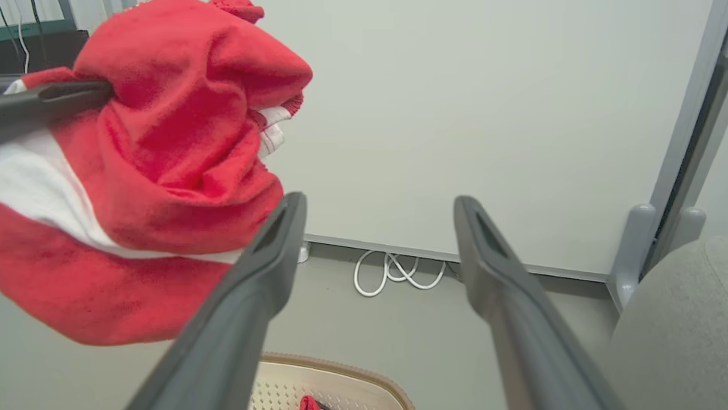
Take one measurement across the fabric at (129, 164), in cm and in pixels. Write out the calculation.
Actual span: about 16.6 cm
Endpoints: (22, 307), (251, 3)
Apparent span = sqrt((251 - 22)^2 + (307 - 3)^2) = 381 px
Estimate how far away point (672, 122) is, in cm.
56.3
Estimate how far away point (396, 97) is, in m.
0.651
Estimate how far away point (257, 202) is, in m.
0.151
